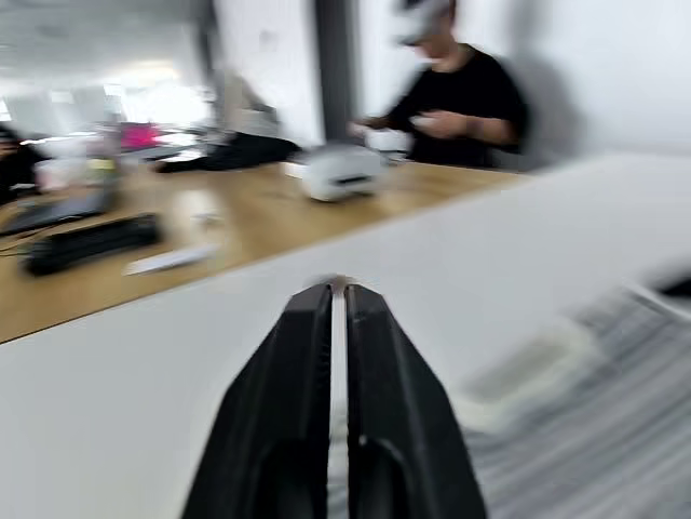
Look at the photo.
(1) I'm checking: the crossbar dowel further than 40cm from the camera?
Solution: I can't tell, because I don't see any crossbar dowel.
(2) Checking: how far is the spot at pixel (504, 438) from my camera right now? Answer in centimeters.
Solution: 18.7cm from the camera.
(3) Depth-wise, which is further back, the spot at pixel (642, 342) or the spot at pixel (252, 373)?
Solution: The spot at pixel (642, 342), it's more distant.
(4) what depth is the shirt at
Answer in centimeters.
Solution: 18.0cm, roughly.
